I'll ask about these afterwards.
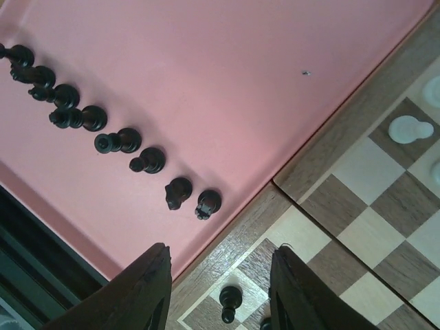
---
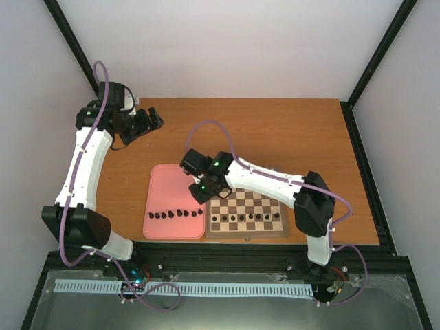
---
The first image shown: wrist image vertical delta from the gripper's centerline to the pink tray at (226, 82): up by 0.04m
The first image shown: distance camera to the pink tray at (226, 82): 0.19m
